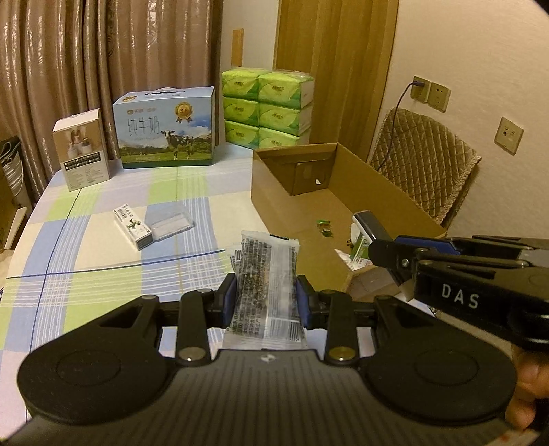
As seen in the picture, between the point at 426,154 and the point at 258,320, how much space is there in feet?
2.826

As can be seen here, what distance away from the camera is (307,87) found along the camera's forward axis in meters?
0.627

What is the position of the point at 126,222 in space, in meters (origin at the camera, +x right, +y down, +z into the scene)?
(-0.280, 0.010, 0.454)

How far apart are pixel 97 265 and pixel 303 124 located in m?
0.629

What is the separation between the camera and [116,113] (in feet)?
1.804

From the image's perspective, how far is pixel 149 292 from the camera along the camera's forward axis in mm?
375

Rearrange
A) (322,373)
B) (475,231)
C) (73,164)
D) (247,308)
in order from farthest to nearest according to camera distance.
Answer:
1. (475,231)
2. (73,164)
3. (247,308)
4. (322,373)

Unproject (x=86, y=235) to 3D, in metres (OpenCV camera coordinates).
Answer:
(-0.388, 0.037, 0.448)

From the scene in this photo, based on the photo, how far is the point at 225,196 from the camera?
59.5 cm

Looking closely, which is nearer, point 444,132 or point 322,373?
point 322,373

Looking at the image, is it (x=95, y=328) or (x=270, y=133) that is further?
(x=270, y=133)

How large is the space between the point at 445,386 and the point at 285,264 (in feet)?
0.399

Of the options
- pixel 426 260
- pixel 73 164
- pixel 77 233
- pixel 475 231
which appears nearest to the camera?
pixel 426 260

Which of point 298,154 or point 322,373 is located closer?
point 322,373

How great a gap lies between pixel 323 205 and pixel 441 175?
1.496 feet

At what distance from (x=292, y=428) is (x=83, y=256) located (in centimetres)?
51.9

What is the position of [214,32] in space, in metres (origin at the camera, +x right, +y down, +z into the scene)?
(-0.310, -1.077, 1.181)

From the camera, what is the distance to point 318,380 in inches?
2.00

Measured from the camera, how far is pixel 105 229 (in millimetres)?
472

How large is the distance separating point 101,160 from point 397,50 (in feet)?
3.626

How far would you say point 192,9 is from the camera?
1051 millimetres

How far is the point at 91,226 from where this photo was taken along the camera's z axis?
18.51 inches

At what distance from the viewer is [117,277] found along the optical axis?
15.18 inches
